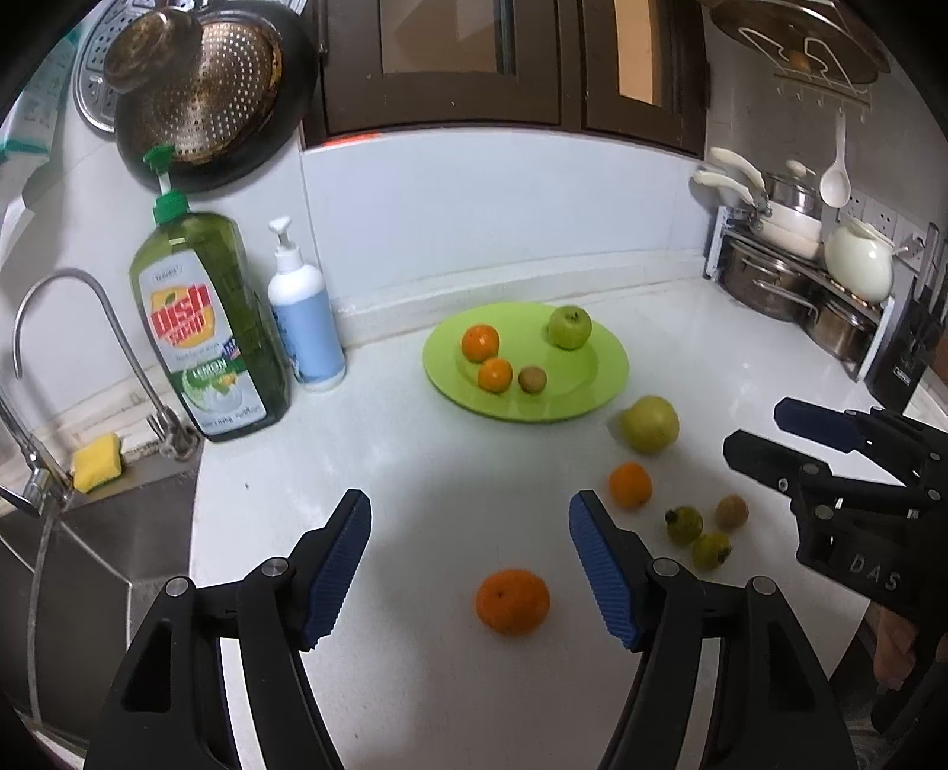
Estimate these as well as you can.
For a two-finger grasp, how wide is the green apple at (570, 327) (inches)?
Probably around 2.0 in.
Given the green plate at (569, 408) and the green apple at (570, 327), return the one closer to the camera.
Closer: the green plate
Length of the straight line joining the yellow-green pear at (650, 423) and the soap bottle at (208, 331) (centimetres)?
37.5 cm
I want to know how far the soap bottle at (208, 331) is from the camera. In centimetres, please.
Somewhere near 24.6 cm.
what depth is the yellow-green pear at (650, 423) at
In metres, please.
Maybe 0.268 m.
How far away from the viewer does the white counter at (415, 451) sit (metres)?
Around 0.309 m.
